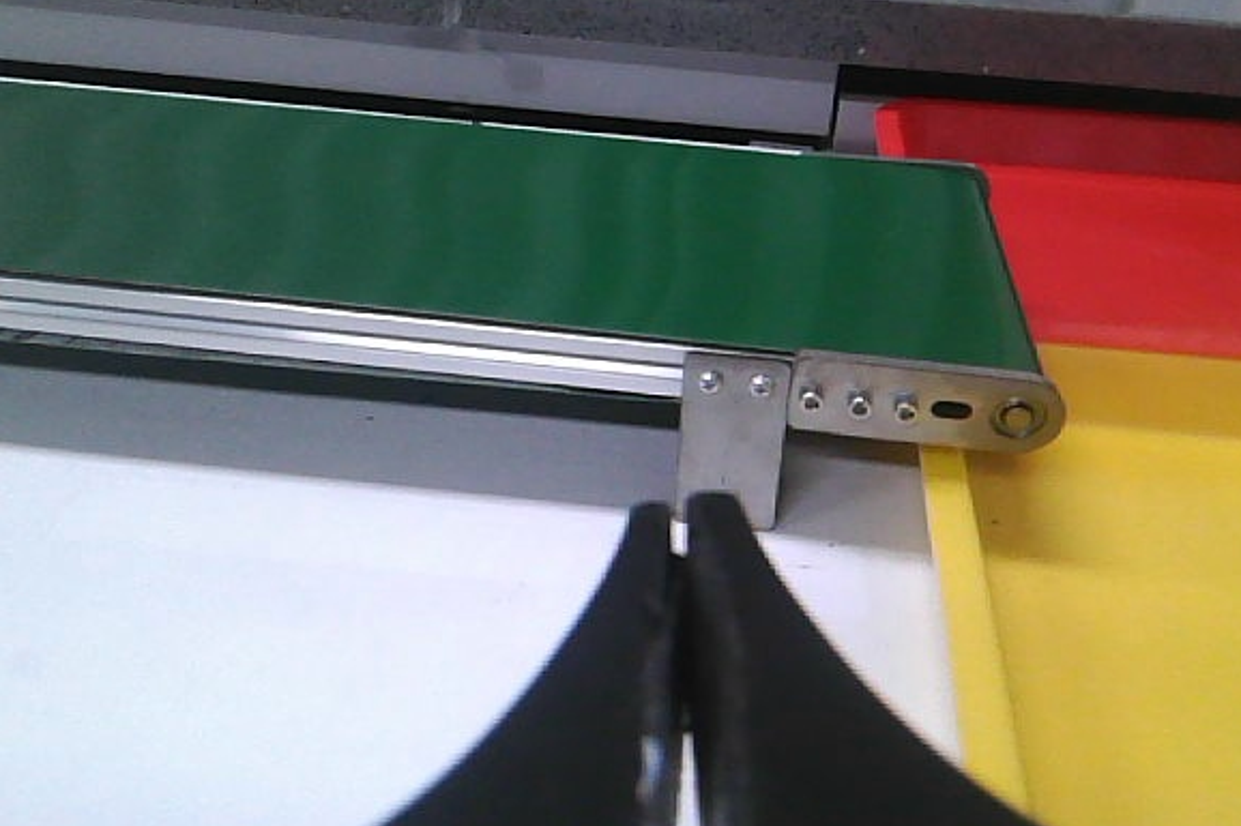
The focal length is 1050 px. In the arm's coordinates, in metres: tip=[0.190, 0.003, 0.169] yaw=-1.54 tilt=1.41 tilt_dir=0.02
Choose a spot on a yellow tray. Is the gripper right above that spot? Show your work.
Yellow tray: pixel (1175, 621)
Spot straight below the gripper: below the image
Offset right in the image ≈ 0.152 m
Offset up in the image ≈ 0.149 m
Image right, in the arm's axes = (cos(yaw), sin(yaw)) = (cos(-1.54), sin(-1.54)) = (0.031, -1.000)
Image up, in the arm's axes = (-sin(yaw), cos(yaw)) = (1.000, 0.031)
Move = offset right × image right + offset up × image up = 0.152 × (0.031, -1.000) + 0.149 × (1.000, 0.031) = (0.154, -0.147) m
Target = tip + move = (0.190, 0.003) + (0.154, -0.147) = (0.344, -0.144) m
Length of the move = √(0.154² + (-0.147)²) = 0.213 m
Lined up (within 0.02 m)? 0.213 ≥ 0.02, so no
